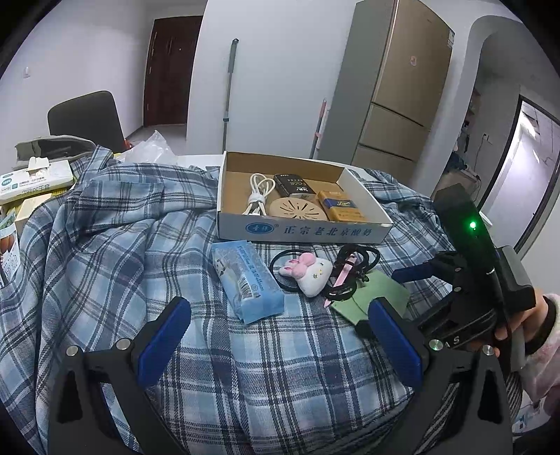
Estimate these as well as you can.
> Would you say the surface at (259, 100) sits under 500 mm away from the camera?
Nope
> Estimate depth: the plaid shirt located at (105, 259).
160 mm
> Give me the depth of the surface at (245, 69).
1007 mm
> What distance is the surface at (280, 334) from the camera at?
169 mm
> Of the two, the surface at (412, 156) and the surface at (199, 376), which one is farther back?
The surface at (412, 156)
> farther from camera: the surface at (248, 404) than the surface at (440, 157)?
Nope
